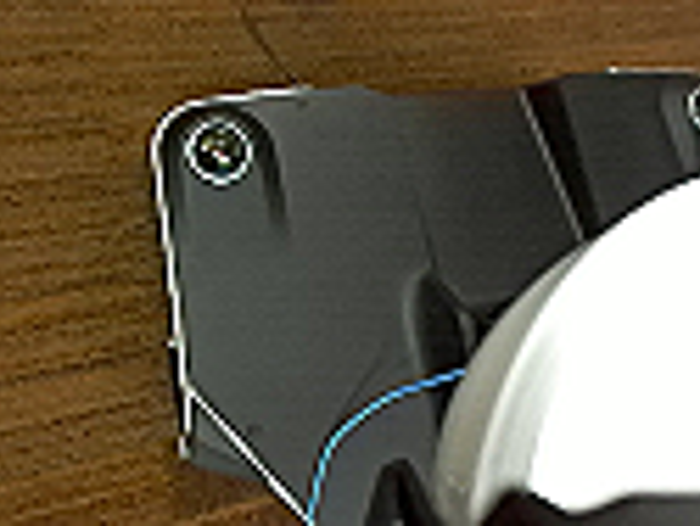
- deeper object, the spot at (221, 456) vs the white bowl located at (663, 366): spot at (221, 456)
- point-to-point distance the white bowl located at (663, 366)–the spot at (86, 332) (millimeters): 572
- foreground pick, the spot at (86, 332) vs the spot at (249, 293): spot at (249, 293)
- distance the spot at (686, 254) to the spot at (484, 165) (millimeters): 433
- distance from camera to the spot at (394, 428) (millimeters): 415
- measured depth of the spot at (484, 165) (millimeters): 548
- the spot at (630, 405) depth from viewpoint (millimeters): 134
